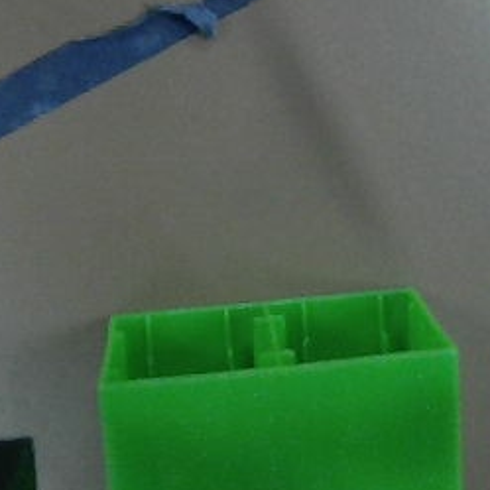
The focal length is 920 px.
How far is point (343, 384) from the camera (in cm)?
15.8
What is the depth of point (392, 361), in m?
0.158
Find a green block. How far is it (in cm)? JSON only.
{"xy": [288, 429], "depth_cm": 15.8}
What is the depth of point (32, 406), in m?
0.188
